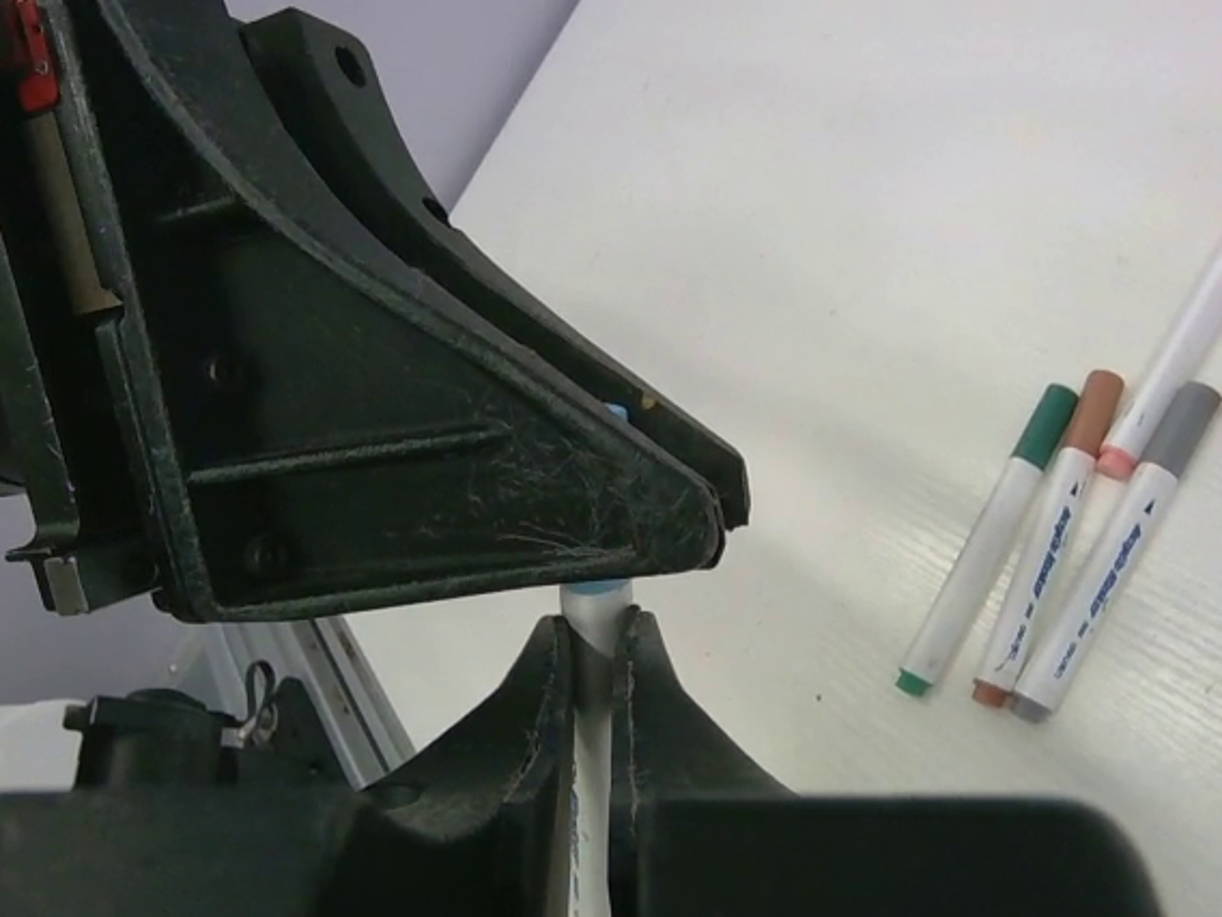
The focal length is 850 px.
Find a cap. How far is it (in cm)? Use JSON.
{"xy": [1190, 414], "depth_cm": 26.8}
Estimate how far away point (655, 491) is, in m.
0.126
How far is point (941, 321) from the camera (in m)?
0.348
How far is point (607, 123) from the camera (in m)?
0.569
